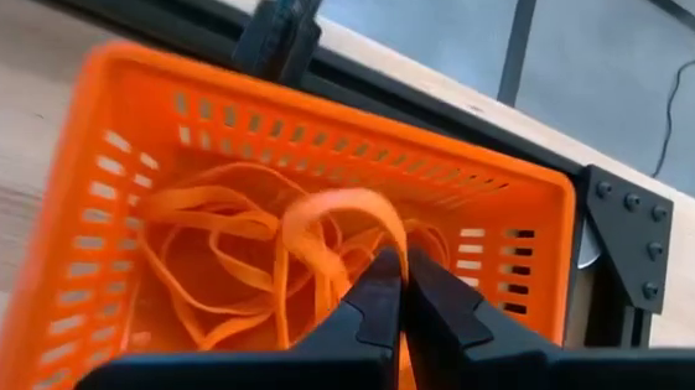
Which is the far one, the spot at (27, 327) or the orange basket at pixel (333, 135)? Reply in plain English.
For the spot at (27, 327) versus the orange basket at pixel (333, 135), the deeper object is the orange basket at pixel (333, 135).
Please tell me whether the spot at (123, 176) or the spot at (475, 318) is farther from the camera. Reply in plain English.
Between the spot at (123, 176) and the spot at (475, 318), the object deeper in the scene is the spot at (123, 176).
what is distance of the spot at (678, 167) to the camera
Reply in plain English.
From the viewpoint of this photo, the spot at (678, 167) is 1504 millimeters away.
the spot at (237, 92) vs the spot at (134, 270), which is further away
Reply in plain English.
Of the spot at (237, 92) and the spot at (134, 270), the one sitting further away is the spot at (134, 270).
